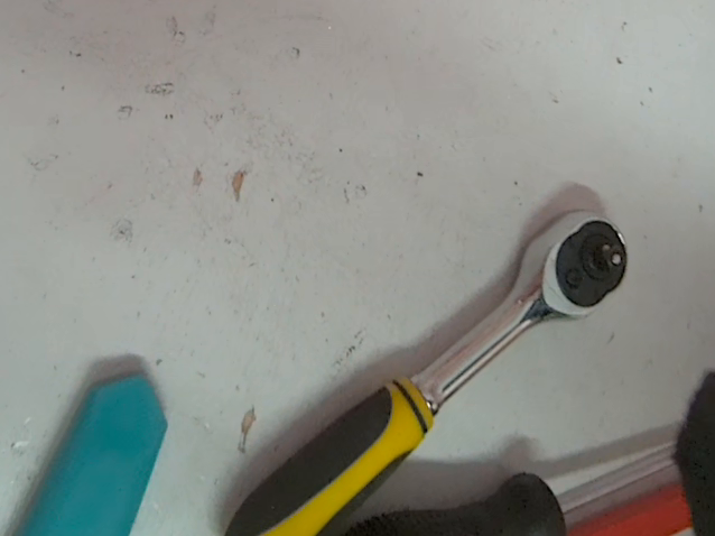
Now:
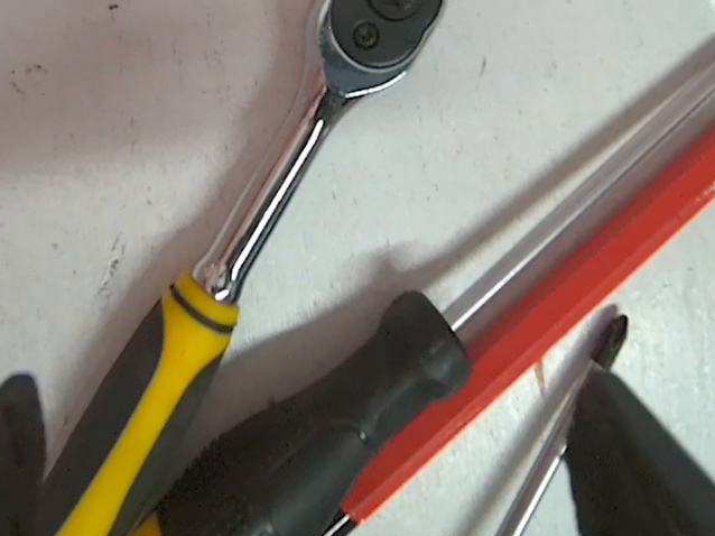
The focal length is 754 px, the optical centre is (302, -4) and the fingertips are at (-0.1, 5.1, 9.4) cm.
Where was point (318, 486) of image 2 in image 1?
out of view
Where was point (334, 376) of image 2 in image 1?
[473, 508]
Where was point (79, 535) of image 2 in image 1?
[287, 535]
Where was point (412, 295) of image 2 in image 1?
[531, 476]
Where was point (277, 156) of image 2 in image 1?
[490, 329]
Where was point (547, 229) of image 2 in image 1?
[616, 478]
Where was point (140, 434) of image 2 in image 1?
[354, 478]
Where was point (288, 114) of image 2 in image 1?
[497, 306]
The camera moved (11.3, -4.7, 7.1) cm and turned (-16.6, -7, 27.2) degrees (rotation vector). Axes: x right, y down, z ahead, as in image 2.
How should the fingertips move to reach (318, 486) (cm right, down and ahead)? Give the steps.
In image 1: out of view, so can't triangulate
Depth by eye ≈ 15.5 cm
Right of the camera ≈ 0.3 cm
Down from the camera ≈ 9.4 cm
Offset = (right, down, depth) - fingertips = (0.3, 9.4, 15.5) - (-0.1, 5.1, 9.4) = (0.4, 4.3, 6.1) cm
Between the fingers? no
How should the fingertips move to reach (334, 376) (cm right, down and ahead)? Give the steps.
In image 1: (473, 508)
Lens distortion: small
Without the rotation = (473, 508) rotated by (16.6, 7, -27.2) degrees = (698, 119)
Parallax in x = 698 - 334 = 364 px
Pixels from centre = 698 - 302 = 396 px
Depth = (focal length × move right - pixels from centre × move ahead) / parallax = (754 × 11.3 - 396 × 7.1) / 364 = (8520.2 - 2811.6) / 364 = 5708.6 / 364 = 15.7 cm
Right of the camera ≈ 0.7 cm
Down from the camera ≈ 7.4 cm
Offset = (right, down, depth) - fingertips = (0.7, 7.4, 15.7) - (-0.1, 5.1, 9.4) = (0.8, 2.3, 6.3) cm
Between the fingers? no
